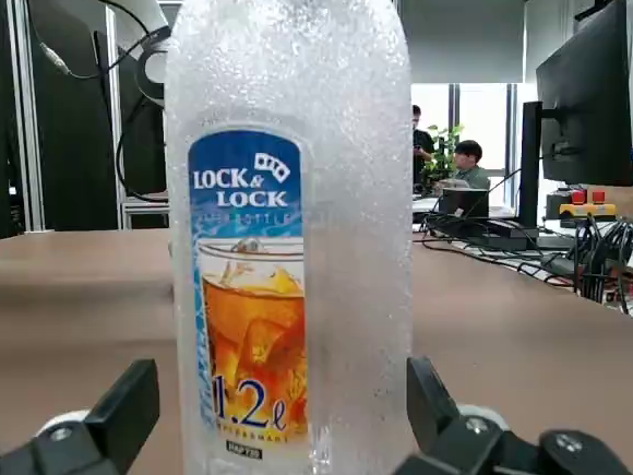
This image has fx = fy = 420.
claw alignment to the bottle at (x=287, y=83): 3 millimeters to the right and 96 millimeters up.
